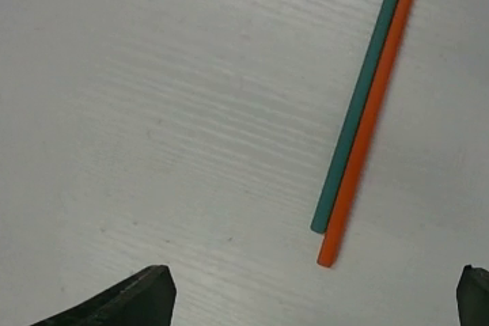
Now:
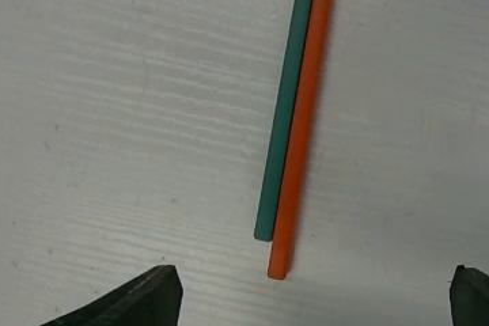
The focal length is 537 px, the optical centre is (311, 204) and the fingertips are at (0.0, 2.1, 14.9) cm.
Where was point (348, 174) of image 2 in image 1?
[394, 186]
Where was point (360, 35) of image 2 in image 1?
[419, 75]
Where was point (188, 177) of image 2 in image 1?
[262, 174]
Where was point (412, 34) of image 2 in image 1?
[459, 78]
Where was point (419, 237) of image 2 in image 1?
[446, 243]
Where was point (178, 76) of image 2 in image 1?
[266, 92]
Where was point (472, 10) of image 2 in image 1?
out of view
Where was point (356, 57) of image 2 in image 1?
[413, 92]
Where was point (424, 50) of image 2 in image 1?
[467, 92]
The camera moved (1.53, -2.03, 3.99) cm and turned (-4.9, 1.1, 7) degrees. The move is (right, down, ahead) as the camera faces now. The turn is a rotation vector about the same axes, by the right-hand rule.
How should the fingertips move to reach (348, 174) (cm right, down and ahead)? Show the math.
Match in image 1: (394, 186)
Lens distortion: small
With the camera's turn undone = (394, 186) rotated by (4.9, -1.1, -7) degrees = (378, 131)
Shift in y = 131 - 174 = -43 px
Pixels from centre = 131 - 204 = -73 px
Depth = (focal length · move down - pixels from centre · move ahead) / shift = (537 · (-2.03) - (-73) · 3.99) / (-43) = (-1090.11 - (-291.27)) / (-43) = -798.84 / (-43) = 18.6 cm
Right of the camera = (x - centre x) · depth / focal length = (348 - 311) · 18.6 / 537 = 1.3 cm
Down from the camera = (y - centre y) · depth / focal length = (174 - 204) · 18.6 / 537 = -1.0 cm
From the fingertips = (right, down, depth) - fingertips = (1.3, -1.0, 18.6) - (0.0, 2.1, 14.9) = (1.3, -3.1, 3.7) cm
Between the fingers? no
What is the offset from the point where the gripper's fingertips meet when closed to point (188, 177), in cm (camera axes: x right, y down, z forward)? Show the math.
Match in image 1: (262, 174)
Lens distortion: small
With the camera's turn undone = (262, 174) rotated by (4.9, -1.1, -7) degrees = (245, 135)
Shift in x = 245 - 188 = 57 px
Pixels from centre = 245 - 311 = -66 px
Depth = (focal length · move right - pixels from centre · move ahead) / shift = (537 · 1.53 - (-66) · 3.99) / 57 = (821.61 - (-263.34)) / 57 = 1084.95 / 57 = 19.0 cm
Right of the camera = (x - centre x) · depth / focal length = (188 - 311) · 19.0 / 537 = -4.4 cm
Down from the camera = (y - centre y) · depth / focal length = (177 - 204) · 19.0 / 537 = -1.0 cm
From the fingertips = (right, down, depth) - fingertips = (-4.4, -1.0, 19.0) - (0.0, 2.1, 14.9) = (-4.4, -3.1, 4.1) cm
Between the fingers? no
